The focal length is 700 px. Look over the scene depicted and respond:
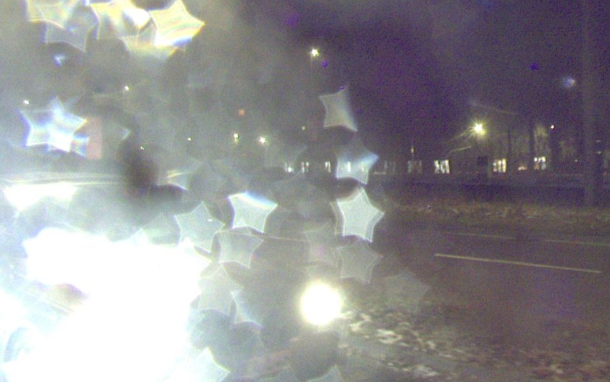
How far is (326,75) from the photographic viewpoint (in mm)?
67099

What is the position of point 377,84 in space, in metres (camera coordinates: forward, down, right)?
(65.43, -9.85, 6.95)

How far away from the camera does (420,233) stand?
594 inches

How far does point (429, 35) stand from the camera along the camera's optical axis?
64035 mm

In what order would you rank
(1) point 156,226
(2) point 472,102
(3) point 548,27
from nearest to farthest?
(1) point 156,226 → (3) point 548,27 → (2) point 472,102

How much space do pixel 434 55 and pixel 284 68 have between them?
1815 cm

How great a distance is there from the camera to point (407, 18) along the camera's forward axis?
208 feet

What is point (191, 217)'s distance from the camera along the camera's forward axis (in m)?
5.51

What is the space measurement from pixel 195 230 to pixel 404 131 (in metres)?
59.6

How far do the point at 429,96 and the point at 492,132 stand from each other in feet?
42.7

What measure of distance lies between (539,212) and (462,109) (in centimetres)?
4503

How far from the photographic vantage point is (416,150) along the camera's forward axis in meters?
60.9

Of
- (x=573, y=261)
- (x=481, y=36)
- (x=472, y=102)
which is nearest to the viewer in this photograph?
(x=573, y=261)

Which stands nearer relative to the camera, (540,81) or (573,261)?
(573,261)

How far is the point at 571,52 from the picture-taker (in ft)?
170

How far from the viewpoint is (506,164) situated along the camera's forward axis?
61.5 metres

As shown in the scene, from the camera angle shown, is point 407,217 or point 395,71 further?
point 395,71

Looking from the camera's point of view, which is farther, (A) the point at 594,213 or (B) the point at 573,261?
(A) the point at 594,213

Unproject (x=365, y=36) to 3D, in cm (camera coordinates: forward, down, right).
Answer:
(6416, -1402, 565)

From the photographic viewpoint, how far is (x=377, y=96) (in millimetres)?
61994

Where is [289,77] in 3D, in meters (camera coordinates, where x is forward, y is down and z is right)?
(79.71, -12.59, -1.66)

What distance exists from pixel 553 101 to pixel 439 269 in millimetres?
46001

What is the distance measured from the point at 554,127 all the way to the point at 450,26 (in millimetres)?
15978
